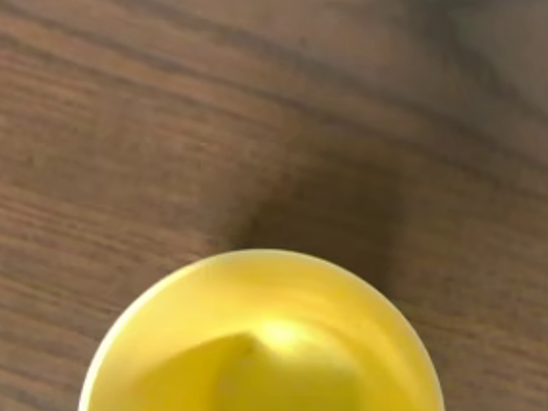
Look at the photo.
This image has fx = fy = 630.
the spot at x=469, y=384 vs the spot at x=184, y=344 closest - The spot at x=184, y=344.
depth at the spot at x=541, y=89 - 235 mm.
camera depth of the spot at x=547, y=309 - 213 mm.
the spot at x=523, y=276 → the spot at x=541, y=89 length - 73 mm.
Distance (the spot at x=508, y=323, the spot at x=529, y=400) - 27 mm.
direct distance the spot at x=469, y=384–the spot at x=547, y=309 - 39 mm.
